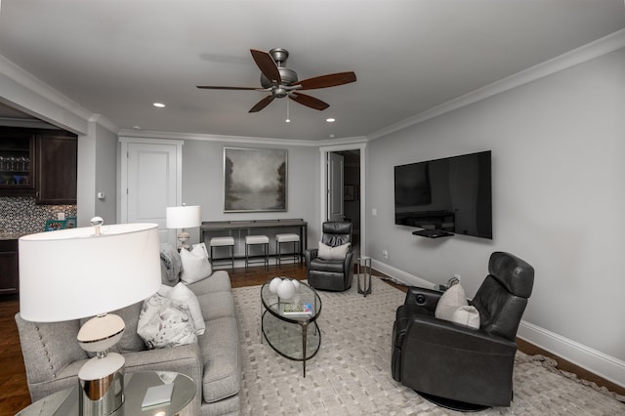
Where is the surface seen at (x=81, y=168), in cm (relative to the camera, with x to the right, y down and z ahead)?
(-324, -55, 392)

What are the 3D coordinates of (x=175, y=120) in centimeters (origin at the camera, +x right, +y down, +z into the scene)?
(-208, -132, 424)

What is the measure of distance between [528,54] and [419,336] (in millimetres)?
2451

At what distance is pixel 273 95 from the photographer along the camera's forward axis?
7.43 feet

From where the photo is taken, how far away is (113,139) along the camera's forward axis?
470 centimetres

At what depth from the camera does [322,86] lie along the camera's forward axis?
2.14m

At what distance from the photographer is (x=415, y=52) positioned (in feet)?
7.48

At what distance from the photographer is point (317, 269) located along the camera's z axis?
13.0 feet

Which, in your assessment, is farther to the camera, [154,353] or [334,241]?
[334,241]

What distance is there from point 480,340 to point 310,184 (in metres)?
4.65

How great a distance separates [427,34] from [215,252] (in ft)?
16.0

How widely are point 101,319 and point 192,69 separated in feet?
7.55

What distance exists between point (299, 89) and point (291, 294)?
1730mm

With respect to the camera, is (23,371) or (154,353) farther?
(23,371)

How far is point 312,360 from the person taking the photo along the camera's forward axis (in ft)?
7.65

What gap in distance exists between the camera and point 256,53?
5.40 ft

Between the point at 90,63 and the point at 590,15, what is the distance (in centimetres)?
385

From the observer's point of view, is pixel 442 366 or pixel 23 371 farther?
pixel 23 371

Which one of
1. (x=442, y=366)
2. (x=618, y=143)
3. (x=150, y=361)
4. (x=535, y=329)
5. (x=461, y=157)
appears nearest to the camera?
(x=150, y=361)

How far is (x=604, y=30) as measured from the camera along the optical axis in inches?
79.7

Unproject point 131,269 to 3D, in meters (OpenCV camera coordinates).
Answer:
(-0.60, 0.20, 0.93)

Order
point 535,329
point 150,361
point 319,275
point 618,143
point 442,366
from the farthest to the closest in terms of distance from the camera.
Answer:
point 319,275 > point 535,329 > point 618,143 > point 442,366 > point 150,361

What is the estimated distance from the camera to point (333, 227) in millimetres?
4582
